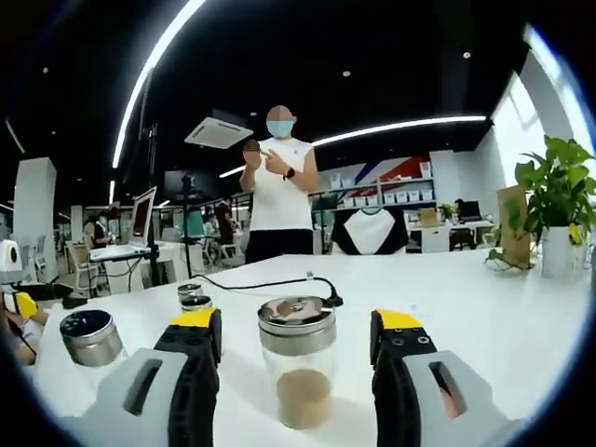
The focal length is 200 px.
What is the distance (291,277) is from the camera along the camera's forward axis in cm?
65.1

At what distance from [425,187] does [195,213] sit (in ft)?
15.105

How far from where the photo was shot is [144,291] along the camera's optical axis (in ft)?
1.487

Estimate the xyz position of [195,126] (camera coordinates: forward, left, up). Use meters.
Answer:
(2.518, 1.586, 1.524)

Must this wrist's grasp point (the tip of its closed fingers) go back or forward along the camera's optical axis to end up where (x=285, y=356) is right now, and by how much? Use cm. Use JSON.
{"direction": "back", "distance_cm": 2.4}

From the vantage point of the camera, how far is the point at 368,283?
20.20 inches

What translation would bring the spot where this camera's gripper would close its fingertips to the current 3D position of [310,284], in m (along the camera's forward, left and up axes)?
(0.442, -0.032, -0.129)

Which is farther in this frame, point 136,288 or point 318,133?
point 318,133

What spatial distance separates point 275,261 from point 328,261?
10.59 inches

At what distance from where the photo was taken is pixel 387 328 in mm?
77

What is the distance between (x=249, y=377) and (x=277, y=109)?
4.583ft

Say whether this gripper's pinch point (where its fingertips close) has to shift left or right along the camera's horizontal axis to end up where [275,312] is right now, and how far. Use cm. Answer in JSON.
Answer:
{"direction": "left", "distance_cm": 2.5}

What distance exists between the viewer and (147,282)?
1429 millimetres

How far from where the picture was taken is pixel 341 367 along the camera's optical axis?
0.192 m

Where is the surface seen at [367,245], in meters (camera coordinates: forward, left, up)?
(1.093, -0.416, -0.130)

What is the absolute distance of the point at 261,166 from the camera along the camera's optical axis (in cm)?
123.5

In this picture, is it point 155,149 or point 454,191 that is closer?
point 155,149

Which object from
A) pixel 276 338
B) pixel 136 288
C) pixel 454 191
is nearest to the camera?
pixel 276 338

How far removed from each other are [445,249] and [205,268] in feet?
9.902

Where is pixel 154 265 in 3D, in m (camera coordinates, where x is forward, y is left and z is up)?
(0.729, 0.665, -0.200)

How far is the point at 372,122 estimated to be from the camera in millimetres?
3278

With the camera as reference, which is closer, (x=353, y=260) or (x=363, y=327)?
(x=363, y=327)

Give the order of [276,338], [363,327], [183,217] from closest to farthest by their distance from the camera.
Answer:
[276,338] → [363,327] → [183,217]

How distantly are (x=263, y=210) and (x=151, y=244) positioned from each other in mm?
711

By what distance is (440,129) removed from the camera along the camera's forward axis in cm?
309.7

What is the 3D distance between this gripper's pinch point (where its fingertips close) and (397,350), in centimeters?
7.4

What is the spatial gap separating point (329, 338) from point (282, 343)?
0.030m
